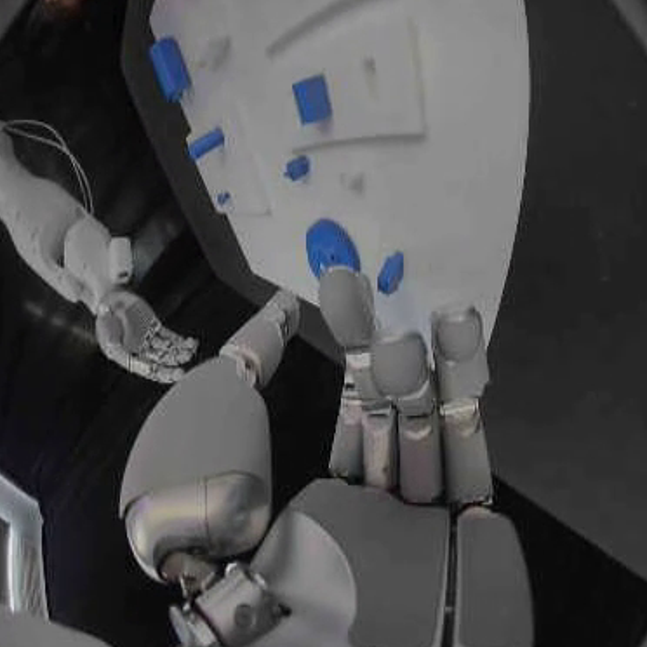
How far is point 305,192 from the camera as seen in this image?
20.7 cm

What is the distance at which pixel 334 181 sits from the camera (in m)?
0.18

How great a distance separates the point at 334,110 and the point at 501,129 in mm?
97

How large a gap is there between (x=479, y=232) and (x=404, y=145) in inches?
2.39

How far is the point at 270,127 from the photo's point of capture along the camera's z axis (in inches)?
7.04

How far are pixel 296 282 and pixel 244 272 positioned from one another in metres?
0.22

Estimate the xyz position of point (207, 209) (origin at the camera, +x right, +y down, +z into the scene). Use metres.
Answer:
(-0.236, -0.191, 0.438)

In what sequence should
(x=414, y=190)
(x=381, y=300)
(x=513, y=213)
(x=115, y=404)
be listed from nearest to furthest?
(x=513, y=213), (x=414, y=190), (x=381, y=300), (x=115, y=404)

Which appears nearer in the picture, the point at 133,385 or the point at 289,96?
the point at 289,96

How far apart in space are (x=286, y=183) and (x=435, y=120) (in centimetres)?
15.0

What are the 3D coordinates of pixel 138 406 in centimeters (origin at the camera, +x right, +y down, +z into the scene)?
(-83.9, 28.3, 85.1)

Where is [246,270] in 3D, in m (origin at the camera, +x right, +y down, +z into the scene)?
(-0.163, -0.092, 0.486)

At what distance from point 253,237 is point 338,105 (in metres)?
0.25

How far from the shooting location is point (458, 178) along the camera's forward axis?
0.11 meters

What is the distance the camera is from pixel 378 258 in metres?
0.19

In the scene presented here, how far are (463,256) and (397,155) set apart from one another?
0.07m

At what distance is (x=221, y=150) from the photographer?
233 mm

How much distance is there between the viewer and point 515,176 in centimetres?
9.0

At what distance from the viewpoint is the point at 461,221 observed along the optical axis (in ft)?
0.41

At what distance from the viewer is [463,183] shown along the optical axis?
0.368 ft

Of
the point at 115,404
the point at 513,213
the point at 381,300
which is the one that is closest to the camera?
the point at 513,213

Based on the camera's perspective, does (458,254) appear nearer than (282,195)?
Yes

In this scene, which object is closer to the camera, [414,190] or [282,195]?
[414,190]
